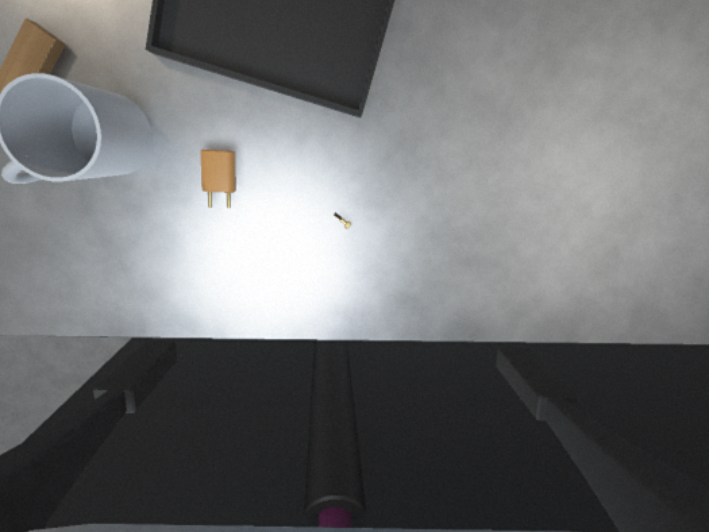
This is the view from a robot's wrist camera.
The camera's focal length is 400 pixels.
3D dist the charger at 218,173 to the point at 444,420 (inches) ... 22.1
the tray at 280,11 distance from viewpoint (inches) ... 14.3
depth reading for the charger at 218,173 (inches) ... 15.2
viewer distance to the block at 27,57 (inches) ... 13.7
